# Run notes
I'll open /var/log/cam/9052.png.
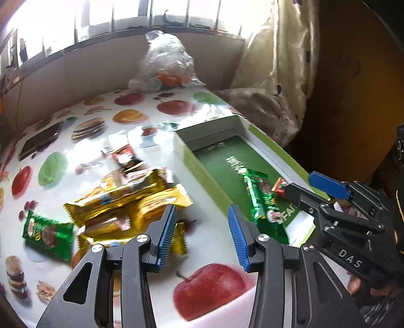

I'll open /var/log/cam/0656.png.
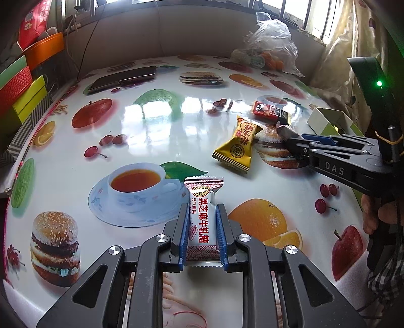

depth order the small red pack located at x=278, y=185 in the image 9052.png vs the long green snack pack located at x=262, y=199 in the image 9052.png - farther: small red pack
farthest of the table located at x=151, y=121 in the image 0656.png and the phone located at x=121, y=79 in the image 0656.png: phone
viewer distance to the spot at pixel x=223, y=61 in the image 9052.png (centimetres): 57.9
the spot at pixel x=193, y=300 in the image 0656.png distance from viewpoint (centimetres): 8.7
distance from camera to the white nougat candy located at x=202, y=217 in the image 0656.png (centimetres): 10.6
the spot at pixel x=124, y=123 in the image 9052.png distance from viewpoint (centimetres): 30.6
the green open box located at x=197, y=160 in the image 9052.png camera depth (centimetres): 20.3
